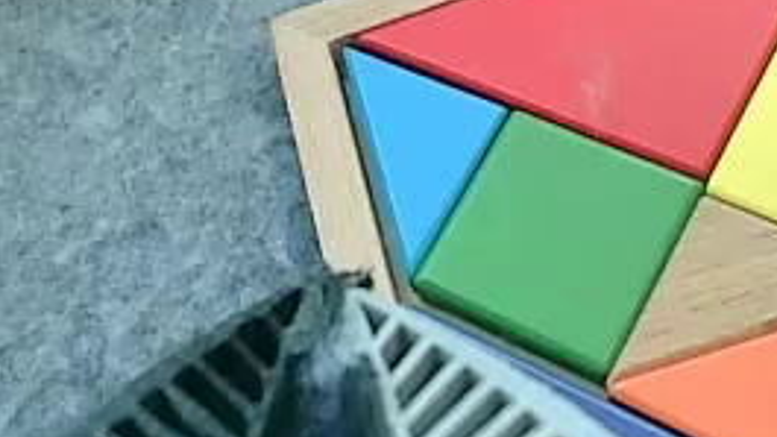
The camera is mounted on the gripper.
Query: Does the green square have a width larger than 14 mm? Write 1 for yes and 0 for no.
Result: 1
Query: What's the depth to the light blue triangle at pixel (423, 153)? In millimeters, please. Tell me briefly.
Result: Maybe 225 mm.
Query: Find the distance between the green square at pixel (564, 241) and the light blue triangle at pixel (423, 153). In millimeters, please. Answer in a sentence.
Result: It comes to 30 mm.
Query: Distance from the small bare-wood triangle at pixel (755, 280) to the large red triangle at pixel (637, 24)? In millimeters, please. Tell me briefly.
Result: Estimated: 50 mm.
